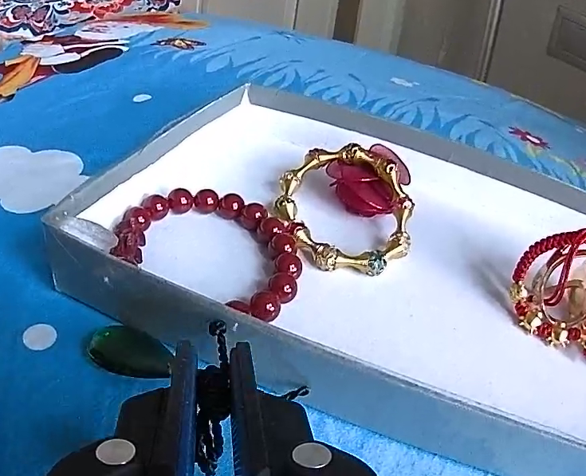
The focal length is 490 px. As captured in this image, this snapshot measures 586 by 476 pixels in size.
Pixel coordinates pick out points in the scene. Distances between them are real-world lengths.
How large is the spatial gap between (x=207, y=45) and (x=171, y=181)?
0.263m

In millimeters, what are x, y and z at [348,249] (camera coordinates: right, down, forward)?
(24, 5, 217)

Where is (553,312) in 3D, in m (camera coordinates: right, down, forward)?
(0.118, 0.032, 0.198)

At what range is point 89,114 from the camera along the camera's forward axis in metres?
0.296

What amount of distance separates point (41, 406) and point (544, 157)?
1.249 feet

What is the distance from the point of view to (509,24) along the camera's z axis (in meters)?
0.718

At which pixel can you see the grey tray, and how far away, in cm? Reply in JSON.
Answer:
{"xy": [367, 390], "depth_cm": 13.3}

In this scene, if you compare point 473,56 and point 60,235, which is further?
point 473,56

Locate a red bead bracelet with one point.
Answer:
(208,254)

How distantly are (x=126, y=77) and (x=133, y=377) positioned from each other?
0.277 meters

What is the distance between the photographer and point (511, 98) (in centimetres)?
46.3

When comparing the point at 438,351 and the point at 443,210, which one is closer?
the point at 438,351

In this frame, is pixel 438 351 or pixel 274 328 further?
pixel 438 351

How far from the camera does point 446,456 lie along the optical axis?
14.0 centimetres

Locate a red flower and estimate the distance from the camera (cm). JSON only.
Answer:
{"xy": [363, 186], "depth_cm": 22.6}

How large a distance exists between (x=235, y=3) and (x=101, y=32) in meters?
0.569

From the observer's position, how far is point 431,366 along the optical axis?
170 millimetres

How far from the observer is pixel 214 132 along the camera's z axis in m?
0.258

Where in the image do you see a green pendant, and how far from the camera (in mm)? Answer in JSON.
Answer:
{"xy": [128, 350], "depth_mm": 152}

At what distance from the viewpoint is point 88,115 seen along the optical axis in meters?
0.296

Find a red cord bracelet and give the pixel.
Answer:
(579,298)

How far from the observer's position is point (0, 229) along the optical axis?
194 millimetres
